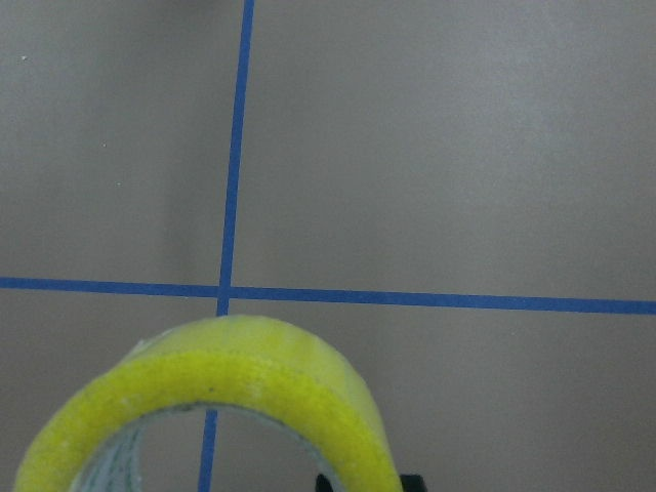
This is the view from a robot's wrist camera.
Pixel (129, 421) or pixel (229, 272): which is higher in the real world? pixel (129, 421)
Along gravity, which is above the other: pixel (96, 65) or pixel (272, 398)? pixel (272, 398)
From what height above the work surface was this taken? approx. 0.380 m
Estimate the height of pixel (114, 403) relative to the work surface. approx. 0.281 m
